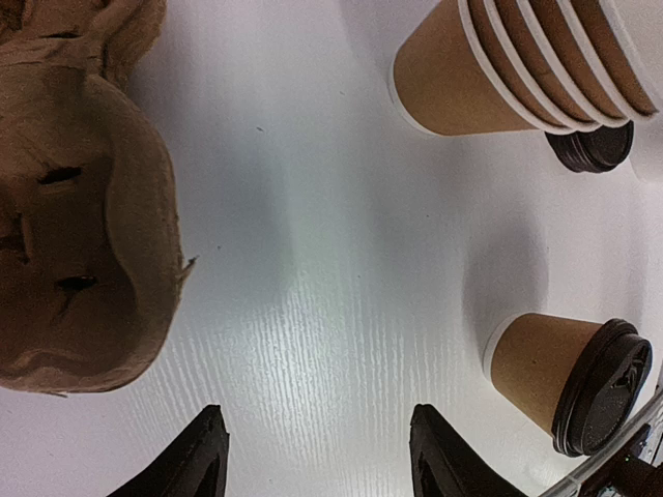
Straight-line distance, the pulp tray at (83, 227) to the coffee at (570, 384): 247 mm.
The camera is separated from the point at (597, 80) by 76 mm.
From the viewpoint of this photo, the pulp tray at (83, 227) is 123 mm away.
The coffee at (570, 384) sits 146 mm from the camera.
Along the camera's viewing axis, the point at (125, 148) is 90 mm out.
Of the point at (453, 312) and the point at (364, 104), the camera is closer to the point at (364, 104).
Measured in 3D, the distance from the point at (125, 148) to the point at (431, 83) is 133 mm.
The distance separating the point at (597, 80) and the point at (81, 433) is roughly 295 mm.
